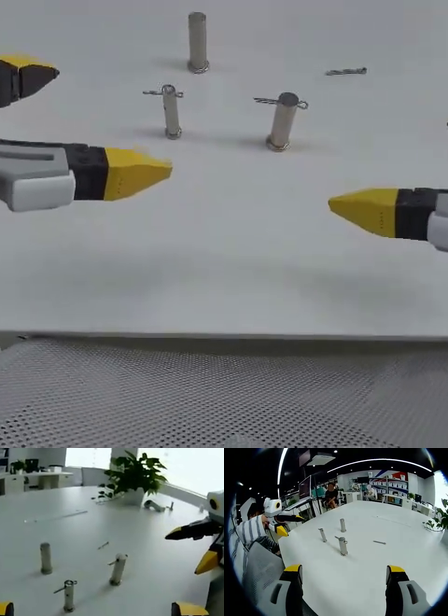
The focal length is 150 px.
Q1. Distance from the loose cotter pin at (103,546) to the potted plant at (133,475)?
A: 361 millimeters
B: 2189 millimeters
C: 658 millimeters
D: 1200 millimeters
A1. C

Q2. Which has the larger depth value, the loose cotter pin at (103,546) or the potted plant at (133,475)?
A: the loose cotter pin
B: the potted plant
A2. B

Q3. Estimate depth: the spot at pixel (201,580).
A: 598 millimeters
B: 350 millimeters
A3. B

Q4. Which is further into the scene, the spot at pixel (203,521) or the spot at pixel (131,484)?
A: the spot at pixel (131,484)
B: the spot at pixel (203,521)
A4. A

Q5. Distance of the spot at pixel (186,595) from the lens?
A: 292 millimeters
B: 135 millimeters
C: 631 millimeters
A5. A

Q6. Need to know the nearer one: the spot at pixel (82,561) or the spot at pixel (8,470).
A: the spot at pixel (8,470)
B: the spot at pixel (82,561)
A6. B

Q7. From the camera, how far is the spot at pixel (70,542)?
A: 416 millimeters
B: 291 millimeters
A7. A

